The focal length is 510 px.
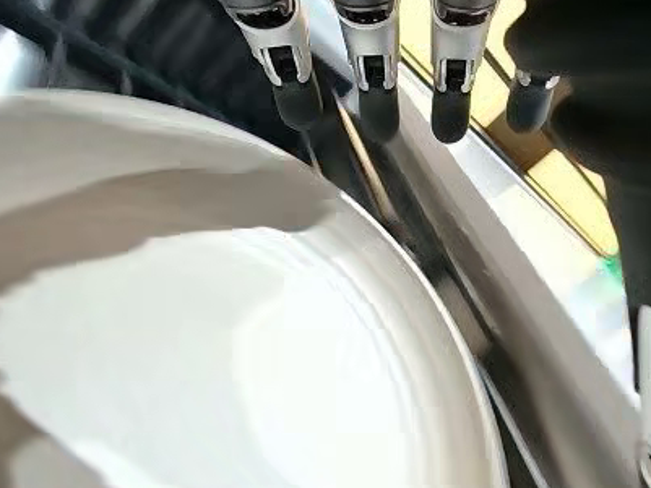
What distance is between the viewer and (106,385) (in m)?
0.146

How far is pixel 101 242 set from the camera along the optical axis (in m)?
0.157

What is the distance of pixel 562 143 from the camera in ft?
0.208

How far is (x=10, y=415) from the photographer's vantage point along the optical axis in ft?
0.443

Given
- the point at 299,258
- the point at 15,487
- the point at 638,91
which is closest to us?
the point at 638,91

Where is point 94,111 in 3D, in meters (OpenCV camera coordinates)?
(-0.062, -0.037, 0.149)

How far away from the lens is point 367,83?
0.160 metres

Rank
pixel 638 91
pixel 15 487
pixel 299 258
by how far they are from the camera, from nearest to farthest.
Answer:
pixel 638 91 < pixel 15 487 < pixel 299 258

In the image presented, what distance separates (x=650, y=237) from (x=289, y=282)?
13.0 cm

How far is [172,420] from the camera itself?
0.483ft

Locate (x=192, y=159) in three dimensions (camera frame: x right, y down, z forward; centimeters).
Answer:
(-4.0, -2.6, 16.3)

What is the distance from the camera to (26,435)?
0.134 m

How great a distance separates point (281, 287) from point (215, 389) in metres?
0.038

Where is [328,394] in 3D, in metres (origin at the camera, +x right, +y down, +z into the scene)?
(0.002, 0.047, 0.161)

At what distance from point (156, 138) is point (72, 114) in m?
0.021

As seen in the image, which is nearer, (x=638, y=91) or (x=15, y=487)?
(x=638, y=91)

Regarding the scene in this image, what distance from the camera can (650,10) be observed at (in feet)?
0.145

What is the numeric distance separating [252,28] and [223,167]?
0.050 meters

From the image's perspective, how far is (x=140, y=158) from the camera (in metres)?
0.157

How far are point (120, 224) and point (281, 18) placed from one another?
0.077 meters

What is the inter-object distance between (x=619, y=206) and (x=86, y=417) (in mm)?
135
